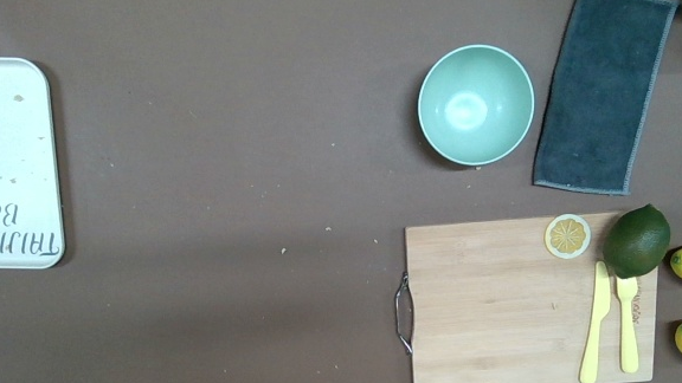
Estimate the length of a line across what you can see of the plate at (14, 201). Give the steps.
True size ~ 26.8 cm
Opposite edges: (16, 58), (16, 267)
Apparent size = 267 - 58 = 209 px
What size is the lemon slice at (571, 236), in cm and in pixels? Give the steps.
True size ~ 5.8 cm
Opposite edges: (545, 236), (590, 236)
Apparent size = 590 - 545 = 45 px
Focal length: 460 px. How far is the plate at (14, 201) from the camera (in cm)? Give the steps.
Depth = focal length * true size / apparent size = 460 * 26.8 / 209 = 59.0 cm
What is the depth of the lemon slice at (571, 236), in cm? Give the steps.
Depth = focal length * true size / apparent size = 460 * 5.8 / 45 = 59.3 cm
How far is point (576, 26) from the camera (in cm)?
54.9
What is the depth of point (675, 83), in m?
0.57
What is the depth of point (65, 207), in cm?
60.1
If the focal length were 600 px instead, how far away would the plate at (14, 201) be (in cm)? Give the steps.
Depth = focal length * true size / apparent size = 600 * 26.8 / 209 = 76.9 cm
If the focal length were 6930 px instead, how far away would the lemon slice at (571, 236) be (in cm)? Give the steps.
Depth = focal length * true size / apparent size = 6930 * 5.8 / 45 = 893.2 cm
